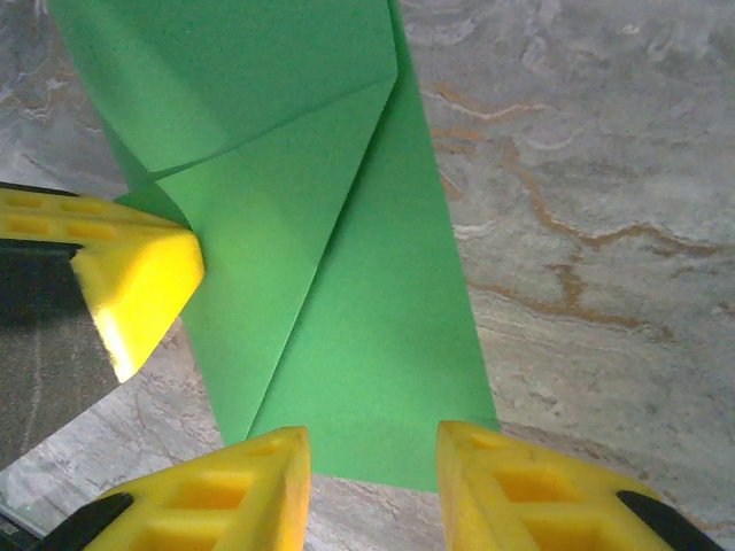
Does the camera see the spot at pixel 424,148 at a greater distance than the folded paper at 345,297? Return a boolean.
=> false
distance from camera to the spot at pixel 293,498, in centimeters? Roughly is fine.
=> About 8 centimeters from the camera.
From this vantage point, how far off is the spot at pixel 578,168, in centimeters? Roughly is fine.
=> 8 centimeters from the camera.
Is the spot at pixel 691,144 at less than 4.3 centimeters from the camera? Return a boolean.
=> false
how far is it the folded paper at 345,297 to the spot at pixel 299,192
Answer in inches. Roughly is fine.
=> I get 1 inch.
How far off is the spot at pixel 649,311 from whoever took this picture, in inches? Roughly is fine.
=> Around 3 inches.
